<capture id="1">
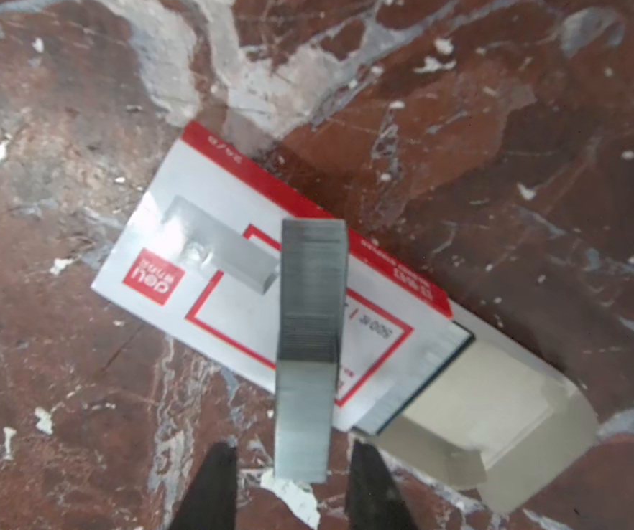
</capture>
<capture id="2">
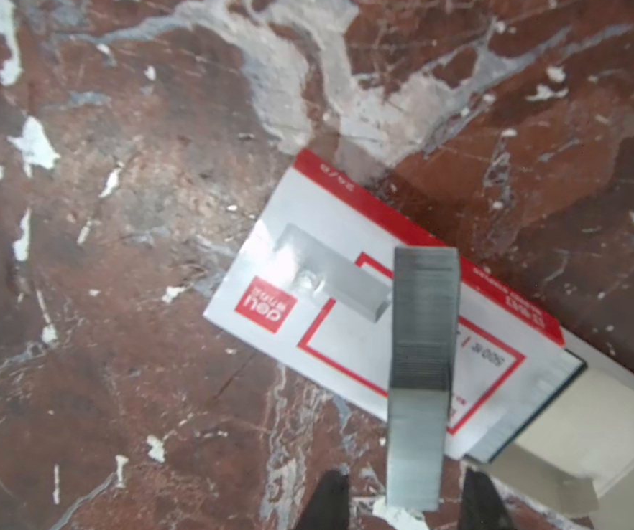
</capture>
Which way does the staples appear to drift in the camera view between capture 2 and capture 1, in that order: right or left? Left
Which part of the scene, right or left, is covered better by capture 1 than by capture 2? Right
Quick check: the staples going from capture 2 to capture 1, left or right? Left
